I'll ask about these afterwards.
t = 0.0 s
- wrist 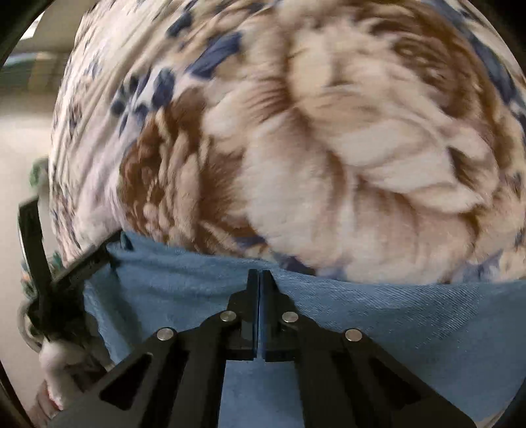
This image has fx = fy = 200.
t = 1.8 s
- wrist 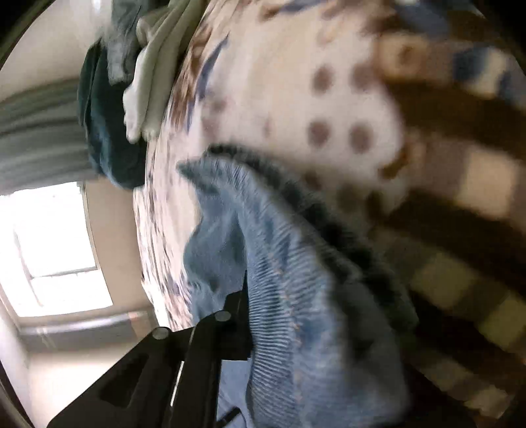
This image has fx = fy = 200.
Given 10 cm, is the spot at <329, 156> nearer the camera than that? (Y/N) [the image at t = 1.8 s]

Y.

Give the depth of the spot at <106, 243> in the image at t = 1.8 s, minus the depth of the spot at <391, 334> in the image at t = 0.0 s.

125.1 cm.

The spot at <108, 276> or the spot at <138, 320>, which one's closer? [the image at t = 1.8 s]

The spot at <108, 276>.

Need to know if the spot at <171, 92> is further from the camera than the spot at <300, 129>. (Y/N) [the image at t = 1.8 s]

Y.

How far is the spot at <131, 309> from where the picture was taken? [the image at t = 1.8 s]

167.9 cm.

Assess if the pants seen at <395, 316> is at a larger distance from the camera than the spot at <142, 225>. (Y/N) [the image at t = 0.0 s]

N.

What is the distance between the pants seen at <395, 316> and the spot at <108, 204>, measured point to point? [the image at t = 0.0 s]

30.1 cm.

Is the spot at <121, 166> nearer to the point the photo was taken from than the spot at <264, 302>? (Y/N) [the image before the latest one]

N.

